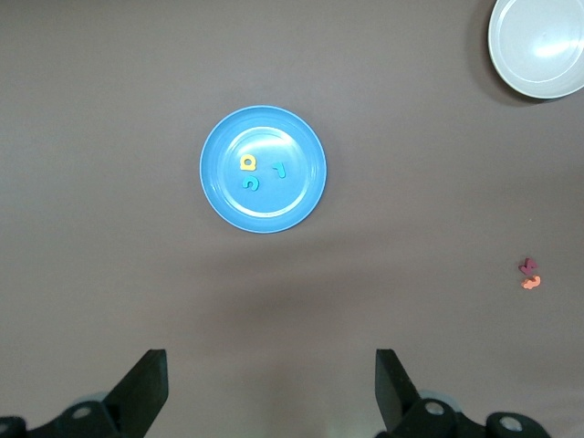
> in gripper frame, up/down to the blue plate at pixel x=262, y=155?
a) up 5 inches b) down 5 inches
a)
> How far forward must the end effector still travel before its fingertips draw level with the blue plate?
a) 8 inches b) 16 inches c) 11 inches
b)
